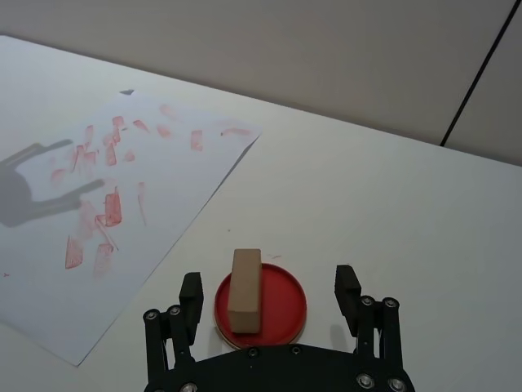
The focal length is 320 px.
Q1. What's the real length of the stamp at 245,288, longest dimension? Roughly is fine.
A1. approximately 6 cm

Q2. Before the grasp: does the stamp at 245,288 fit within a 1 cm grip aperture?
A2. no

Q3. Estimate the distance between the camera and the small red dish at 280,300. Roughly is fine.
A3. approximately 24 cm

